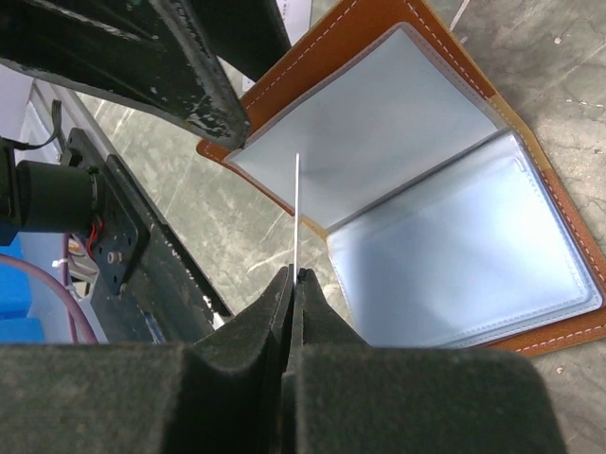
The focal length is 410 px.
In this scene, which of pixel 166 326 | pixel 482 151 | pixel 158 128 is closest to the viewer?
pixel 482 151

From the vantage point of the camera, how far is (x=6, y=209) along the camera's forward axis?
316mm

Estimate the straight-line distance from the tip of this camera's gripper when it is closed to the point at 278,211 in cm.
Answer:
9.6

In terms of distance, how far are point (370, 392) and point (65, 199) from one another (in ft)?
1.277

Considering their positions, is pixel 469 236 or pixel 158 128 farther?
pixel 158 128

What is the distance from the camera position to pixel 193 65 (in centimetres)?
12.0

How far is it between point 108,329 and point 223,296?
0.165 metres

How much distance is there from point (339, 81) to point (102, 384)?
12.6 centimetres

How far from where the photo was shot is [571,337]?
13.5 centimetres

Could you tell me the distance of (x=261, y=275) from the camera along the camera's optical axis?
0.248 m

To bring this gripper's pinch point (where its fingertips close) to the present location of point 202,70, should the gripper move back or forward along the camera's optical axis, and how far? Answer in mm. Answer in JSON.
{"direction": "back", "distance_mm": 29}

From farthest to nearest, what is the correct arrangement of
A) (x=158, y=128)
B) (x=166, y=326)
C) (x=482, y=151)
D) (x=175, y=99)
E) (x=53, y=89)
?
(x=53, y=89)
(x=158, y=128)
(x=166, y=326)
(x=482, y=151)
(x=175, y=99)

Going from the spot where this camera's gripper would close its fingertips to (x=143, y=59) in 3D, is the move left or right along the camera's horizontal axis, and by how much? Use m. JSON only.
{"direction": "left", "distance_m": 0.046}

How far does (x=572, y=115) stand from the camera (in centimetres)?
14.3

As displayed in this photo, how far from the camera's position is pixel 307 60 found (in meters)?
0.133

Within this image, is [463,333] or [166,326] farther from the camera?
[166,326]

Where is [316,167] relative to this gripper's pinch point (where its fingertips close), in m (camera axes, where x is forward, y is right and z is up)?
(0.019, 0.008, 0.042)

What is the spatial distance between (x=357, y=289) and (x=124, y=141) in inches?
11.56

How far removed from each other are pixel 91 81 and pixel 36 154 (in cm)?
48.2

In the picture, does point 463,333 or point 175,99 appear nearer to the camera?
point 175,99

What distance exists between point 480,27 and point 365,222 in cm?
9.4

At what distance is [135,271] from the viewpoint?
0.347m

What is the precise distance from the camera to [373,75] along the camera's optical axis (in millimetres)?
135

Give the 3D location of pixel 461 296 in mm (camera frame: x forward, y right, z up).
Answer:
(156, 61, -27)

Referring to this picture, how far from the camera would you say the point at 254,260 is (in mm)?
254

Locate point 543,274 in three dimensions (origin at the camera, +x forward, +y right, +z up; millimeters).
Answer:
(138, 82, -16)

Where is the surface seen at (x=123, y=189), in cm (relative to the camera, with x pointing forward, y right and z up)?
(37.2, -16.1, 3.4)
